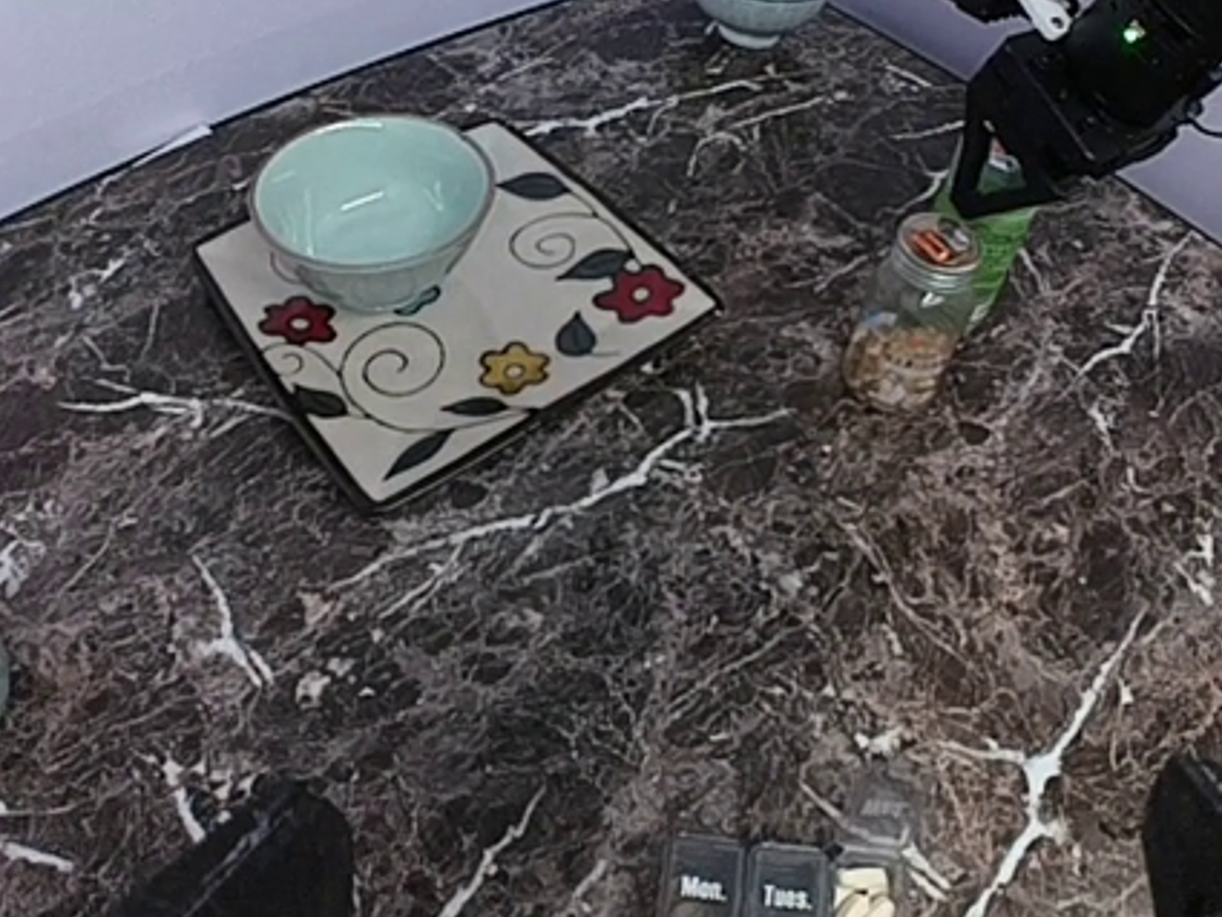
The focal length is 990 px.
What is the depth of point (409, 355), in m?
0.46
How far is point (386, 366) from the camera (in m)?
0.45
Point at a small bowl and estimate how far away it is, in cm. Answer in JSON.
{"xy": [366, 205], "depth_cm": 47.8}
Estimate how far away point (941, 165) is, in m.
0.65
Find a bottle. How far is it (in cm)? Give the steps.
Pixel: (915, 314)
Opposite edges: (868, 291), (961, 336)
Size in the image = sqrt((961 - 868)^2 + (336 - 291)^2) = 103 px
Physical size ≈ 4.9 cm
Depth = focal length * physical size / size in the image = 990 * 4.9 / 103 = 47.1 cm
